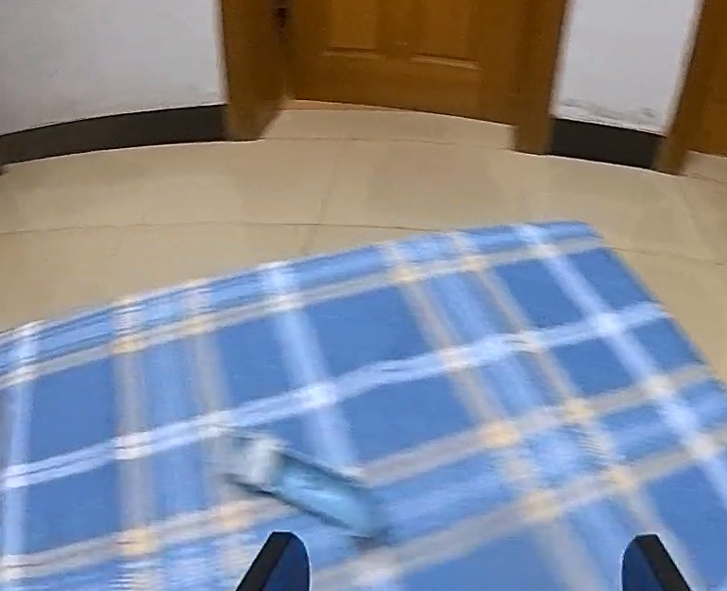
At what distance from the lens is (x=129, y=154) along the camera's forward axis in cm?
182.0

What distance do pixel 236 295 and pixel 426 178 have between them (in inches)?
51.10

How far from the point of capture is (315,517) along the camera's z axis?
8.17 inches

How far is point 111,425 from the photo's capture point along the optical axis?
248mm

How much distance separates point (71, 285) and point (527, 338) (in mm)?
1305

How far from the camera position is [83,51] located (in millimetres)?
1653

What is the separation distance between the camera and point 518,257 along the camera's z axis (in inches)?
12.97

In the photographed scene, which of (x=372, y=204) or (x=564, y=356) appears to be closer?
(x=564, y=356)

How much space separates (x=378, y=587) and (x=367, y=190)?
1.385m

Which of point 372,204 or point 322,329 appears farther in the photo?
point 372,204

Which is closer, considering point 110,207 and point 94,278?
point 94,278

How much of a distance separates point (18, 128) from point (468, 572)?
7.426 ft

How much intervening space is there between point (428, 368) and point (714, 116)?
1933 millimetres

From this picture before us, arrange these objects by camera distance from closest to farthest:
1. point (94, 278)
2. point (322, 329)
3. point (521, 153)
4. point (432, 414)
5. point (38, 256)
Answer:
1. point (432, 414)
2. point (322, 329)
3. point (94, 278)
4. point (38, 256)
5. point (521, 153)

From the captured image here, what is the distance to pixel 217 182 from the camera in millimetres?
1601

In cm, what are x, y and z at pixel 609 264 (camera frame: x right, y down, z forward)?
(14.4, -2.1, 32.2)

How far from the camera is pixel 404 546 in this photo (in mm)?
196

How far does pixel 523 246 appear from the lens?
0.337m

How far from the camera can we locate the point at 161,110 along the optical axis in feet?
5.823

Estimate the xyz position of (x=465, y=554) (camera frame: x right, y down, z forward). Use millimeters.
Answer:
(35, 92, 191)

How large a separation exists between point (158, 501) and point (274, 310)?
0.390 ft

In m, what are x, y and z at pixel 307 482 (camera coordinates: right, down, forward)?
(-0.023, 0.071, 0.216)

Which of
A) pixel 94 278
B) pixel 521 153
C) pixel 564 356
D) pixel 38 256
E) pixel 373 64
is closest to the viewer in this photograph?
pixel 564 356
